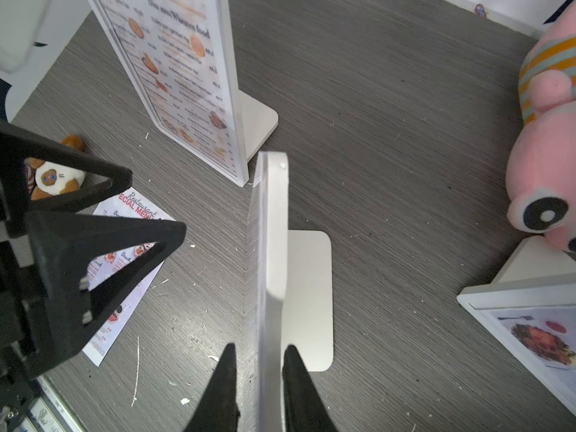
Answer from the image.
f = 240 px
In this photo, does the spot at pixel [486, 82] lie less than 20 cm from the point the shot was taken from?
no
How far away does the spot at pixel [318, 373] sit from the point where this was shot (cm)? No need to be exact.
That's 28 cm.
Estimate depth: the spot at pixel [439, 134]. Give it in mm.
It's roughly 311 mm from the lens.
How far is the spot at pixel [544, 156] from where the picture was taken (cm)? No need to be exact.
24 cm, roughly.
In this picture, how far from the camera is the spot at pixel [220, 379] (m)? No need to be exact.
Approximately 0.07 m.
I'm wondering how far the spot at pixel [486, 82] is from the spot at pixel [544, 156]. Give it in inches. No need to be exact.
approx 5 in
